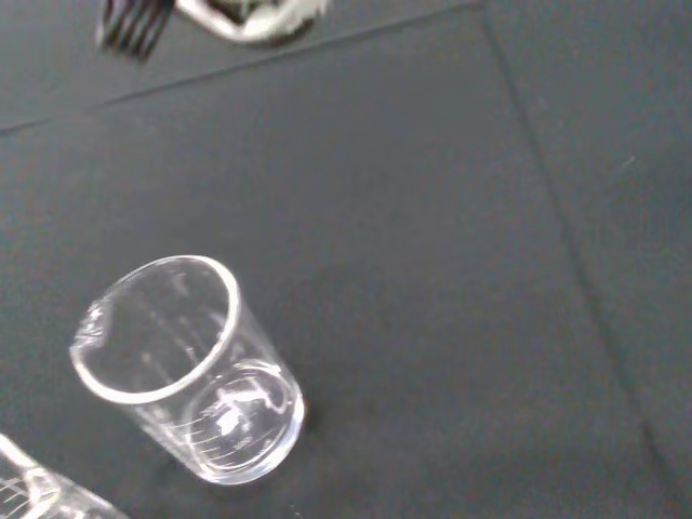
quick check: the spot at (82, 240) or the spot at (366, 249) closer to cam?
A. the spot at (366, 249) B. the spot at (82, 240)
A
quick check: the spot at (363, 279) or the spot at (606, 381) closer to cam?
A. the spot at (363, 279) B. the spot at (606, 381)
B
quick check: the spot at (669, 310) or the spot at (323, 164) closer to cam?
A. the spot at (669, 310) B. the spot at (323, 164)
A
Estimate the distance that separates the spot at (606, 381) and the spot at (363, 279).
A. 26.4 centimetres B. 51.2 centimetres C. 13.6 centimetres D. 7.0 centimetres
C
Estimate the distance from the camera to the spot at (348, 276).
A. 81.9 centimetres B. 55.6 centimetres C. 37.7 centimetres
C
